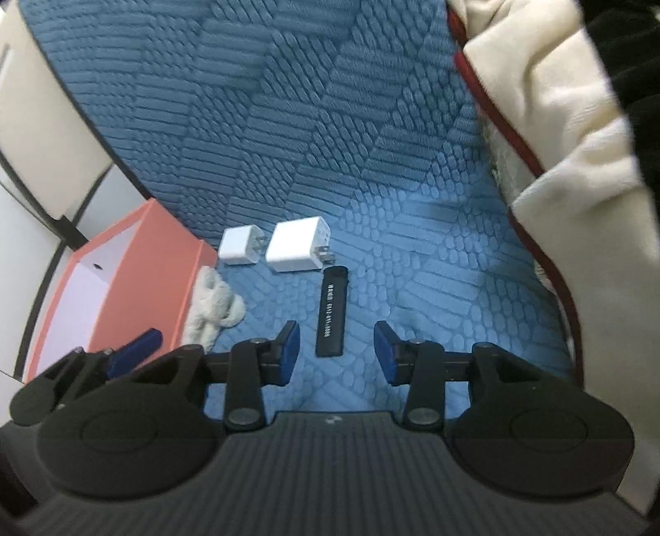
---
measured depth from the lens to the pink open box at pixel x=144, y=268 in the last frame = 27 centimetres
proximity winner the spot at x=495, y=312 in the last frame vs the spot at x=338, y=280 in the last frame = the spot at x=495, y=312 in the last frame
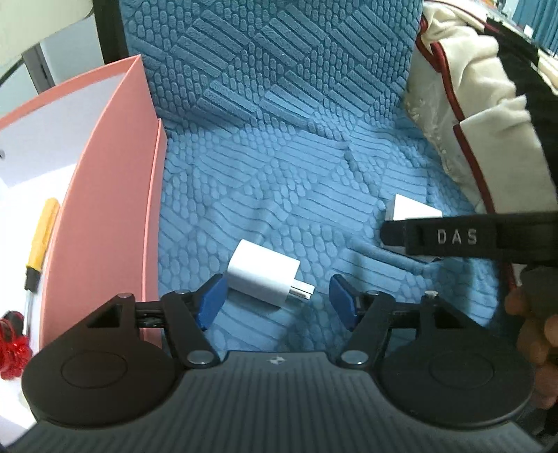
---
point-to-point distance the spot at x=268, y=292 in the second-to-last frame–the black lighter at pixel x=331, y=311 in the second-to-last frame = 9 centimetres
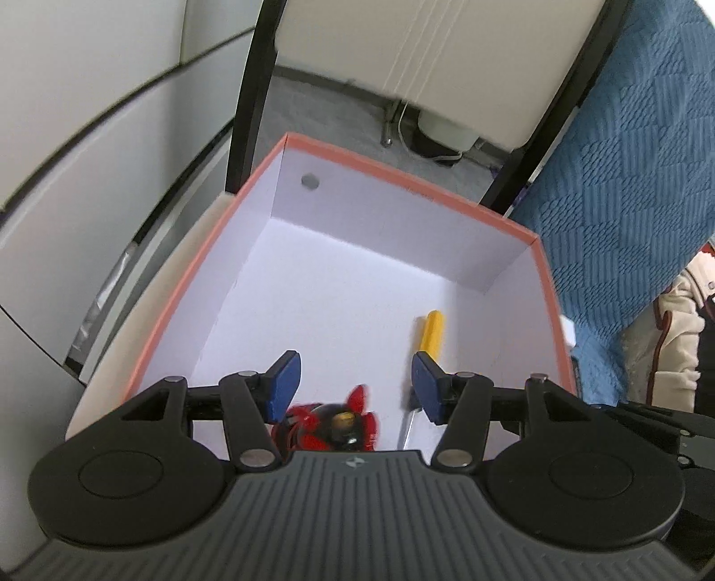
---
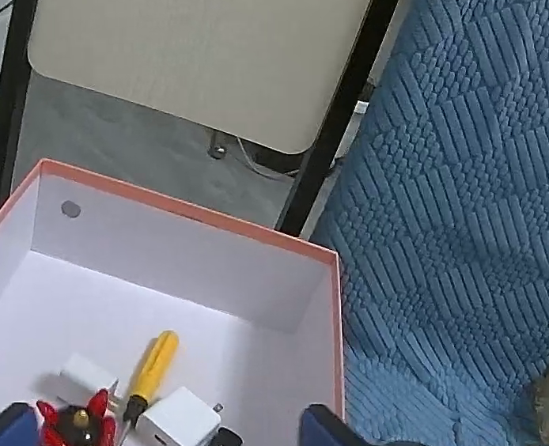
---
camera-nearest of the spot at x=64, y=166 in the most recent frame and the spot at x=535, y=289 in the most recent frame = the spot at x=64, y=166 in the most recent frame
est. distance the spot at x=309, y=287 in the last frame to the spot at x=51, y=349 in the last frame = 26 centimetres
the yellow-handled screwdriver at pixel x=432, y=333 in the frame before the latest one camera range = 35 centimetres
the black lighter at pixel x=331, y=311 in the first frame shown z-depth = 25 centimetres
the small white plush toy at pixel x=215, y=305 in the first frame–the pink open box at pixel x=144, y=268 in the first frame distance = 9 centimetres
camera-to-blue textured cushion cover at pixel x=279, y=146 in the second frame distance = 30 centimetres
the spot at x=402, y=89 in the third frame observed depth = 31 centimetres
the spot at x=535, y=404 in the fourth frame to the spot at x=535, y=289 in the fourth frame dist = 17 centimetres
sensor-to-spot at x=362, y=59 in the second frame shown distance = 28 centimetres
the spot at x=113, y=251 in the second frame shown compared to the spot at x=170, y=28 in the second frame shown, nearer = the spot at x=113, y=251 in the second frame shown
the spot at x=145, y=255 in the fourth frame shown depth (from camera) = 60 centimetres
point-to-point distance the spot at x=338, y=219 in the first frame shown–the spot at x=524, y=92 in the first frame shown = 23 centimetres
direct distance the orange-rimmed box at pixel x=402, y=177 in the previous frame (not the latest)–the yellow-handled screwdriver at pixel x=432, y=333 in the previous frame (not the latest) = 17 centimetres
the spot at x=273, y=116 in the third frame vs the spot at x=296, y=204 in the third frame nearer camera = the spot at x=296, y=204 in the third frame
